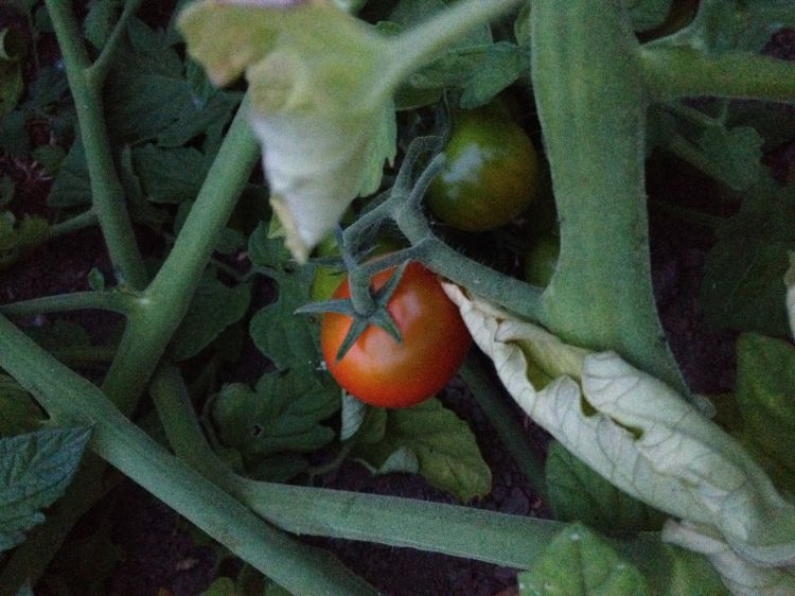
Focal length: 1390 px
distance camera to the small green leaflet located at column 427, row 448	391 millimetres
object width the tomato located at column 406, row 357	34 millimetres
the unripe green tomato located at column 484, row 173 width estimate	31 millimetres
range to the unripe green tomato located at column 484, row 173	351 millimetres
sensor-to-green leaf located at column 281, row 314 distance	383 millimetres
